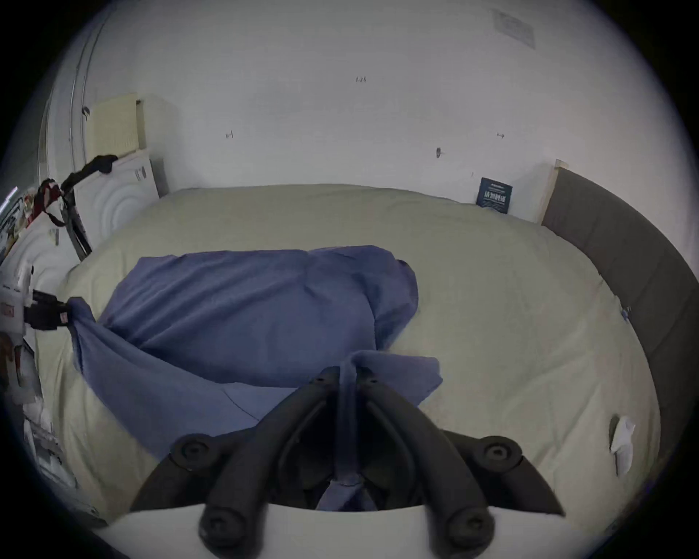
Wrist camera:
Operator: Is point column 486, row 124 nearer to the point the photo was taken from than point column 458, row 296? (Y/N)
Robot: N
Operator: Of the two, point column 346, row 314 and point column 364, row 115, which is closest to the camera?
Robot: point column 346, row 314
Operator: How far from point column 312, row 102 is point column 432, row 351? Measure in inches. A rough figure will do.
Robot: around 38 in
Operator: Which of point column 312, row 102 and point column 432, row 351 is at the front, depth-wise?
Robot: point column 432, row 351
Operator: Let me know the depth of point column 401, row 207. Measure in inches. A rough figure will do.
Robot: around 24 in
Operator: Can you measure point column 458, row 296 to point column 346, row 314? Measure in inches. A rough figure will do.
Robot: around 8 in
